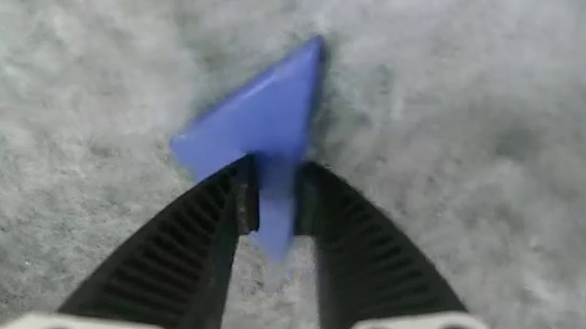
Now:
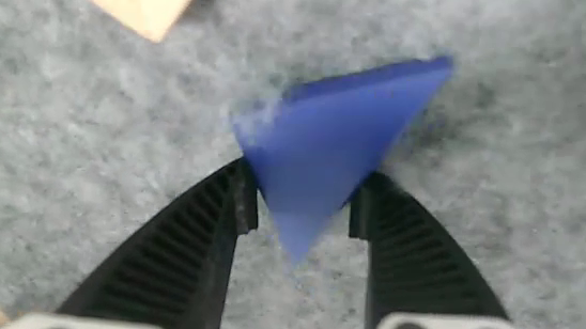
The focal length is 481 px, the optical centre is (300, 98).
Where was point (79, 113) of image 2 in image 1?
[16, 56]
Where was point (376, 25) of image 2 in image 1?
[293, 1]
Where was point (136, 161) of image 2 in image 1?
[65, 110]
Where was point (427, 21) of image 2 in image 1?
[338, 2]
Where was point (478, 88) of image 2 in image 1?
[385, 73]
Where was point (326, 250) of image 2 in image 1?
hidden
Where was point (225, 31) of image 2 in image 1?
out of view
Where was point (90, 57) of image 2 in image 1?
out of view
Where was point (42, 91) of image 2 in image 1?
out of view
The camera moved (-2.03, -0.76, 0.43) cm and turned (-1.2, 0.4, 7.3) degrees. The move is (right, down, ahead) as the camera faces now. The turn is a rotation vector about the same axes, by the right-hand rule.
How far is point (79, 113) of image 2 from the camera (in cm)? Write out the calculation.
Same point in image 1: (16, 56)
Lens distortion: small
Corrected for the turn = (16, 56) rotated by (1.2, -0.4, -7.3) degrees = (7, 83)
Shift in x = 7 - 79 = -72 px
Pixels from centre = 7 - 300 = -293 px
Depth = (focal length * move right - pixels from centre * move ahead) / shift = (481 * (-2.03) - (-293) * 0.43) / (-72) = (-976.43 - (-125.99)) / (-72) = -850.44 / (-72) = 11.8 cm
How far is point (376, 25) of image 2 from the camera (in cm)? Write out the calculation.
Same point in image 1: (293, 1)
Lens distortion: small
Corrected for the turn = (293, 1) rotated by (1.2, -0.4, -7.3) degrees = (277, -8)
Shift in x = 277 - 376 = -99 px
Pixels from centre = 277 - 300 = -23 px
Depth = (focal length * move right - pixels from centre * move ahead) / shift = (481 * (-2.03) - (-23) * 0.43) / (-99) = (-976.43 - (-9.89)) / (-99) = -966.54 / (-99) = 9.8 cm
